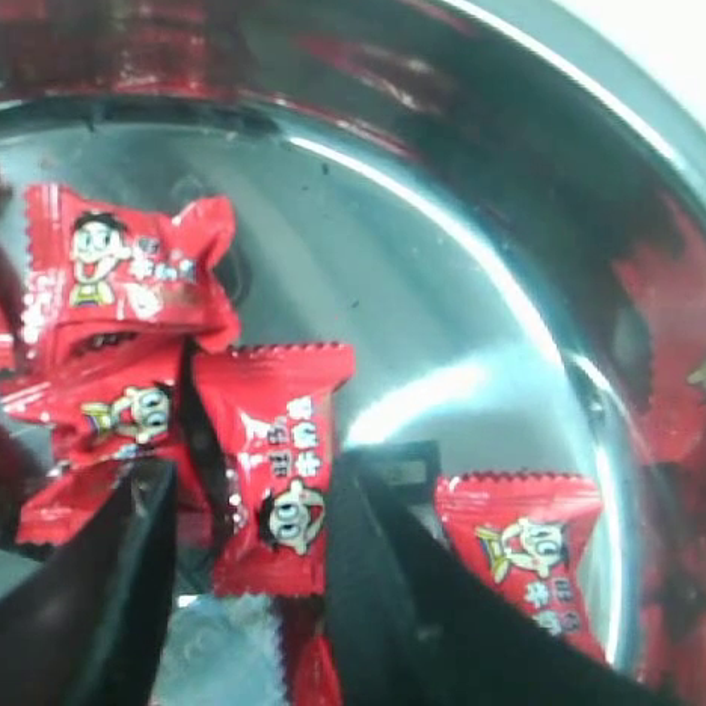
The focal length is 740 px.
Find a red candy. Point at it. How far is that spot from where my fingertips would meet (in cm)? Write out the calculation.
Where the fingertips would meet: at (257, 507), depth ≈ 12.0 cm
Red candy: at (264, 395), depth ≈ 12.6 cm
Ahead = object depth - fingertip depth = 12.6 - 12.0 = 0.6 cm
Right of the fingertips ≈ 0.1 cm
Down from the fingertips ≈ -1.7 cm
Total distance = √(ahead² + right² + down²) = √(0.6² + 0.1² + (-1.7)²) = 1.8 cm
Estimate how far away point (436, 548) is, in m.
0.089
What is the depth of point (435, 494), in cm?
14.1
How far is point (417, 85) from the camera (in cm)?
12.1
